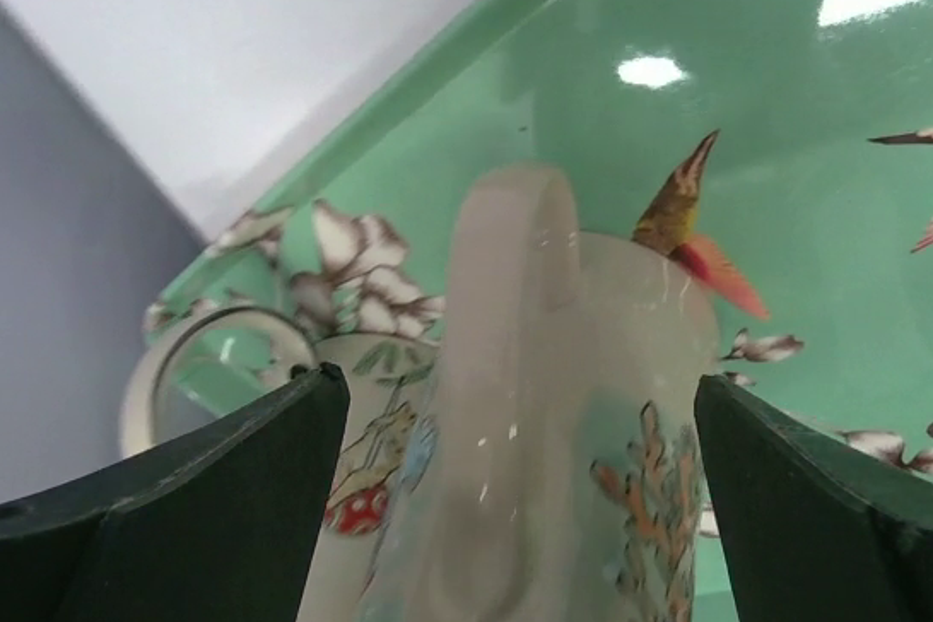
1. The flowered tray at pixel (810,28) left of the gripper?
nope
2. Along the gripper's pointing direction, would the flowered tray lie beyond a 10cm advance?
nope
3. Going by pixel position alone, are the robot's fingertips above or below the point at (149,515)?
above
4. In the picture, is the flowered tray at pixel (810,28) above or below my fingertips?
above
